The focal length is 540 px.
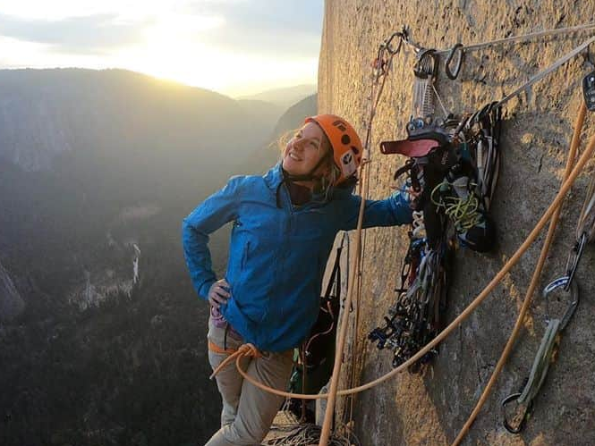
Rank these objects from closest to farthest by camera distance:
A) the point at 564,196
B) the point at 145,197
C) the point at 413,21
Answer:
the point at 564,196, the point at 413,21, the point at 145,197

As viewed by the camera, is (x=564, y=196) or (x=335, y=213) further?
(x=335, y=213)

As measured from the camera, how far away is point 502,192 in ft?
5.63

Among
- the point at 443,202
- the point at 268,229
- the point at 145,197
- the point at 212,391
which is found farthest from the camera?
the point at 145,197

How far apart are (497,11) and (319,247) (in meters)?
1.10

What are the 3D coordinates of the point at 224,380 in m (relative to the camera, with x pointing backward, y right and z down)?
(-2.59, -0.36, 0.76)

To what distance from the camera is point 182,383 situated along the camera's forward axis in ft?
68.8

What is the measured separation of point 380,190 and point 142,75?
263 feet

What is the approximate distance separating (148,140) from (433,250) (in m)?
70.5

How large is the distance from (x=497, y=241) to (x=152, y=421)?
64.2ft

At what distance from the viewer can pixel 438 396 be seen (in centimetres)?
215

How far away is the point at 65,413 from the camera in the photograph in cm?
2205

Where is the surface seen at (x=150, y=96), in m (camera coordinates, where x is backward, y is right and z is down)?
(-74.26, -20.15, -17.31)

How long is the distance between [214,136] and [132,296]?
4720 centimetres

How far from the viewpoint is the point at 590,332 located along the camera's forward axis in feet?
4.26

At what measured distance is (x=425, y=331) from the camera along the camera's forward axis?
2200 mm

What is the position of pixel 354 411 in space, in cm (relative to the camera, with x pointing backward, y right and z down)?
(-340, 37, 121)

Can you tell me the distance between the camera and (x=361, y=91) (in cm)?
420

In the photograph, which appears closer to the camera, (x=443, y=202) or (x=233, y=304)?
(x=443, y=202)

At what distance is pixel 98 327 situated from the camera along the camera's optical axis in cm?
2879

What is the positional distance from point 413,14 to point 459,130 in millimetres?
1049

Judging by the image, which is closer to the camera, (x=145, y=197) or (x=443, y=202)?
(x=443, y=202)

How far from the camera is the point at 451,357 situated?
2.07m
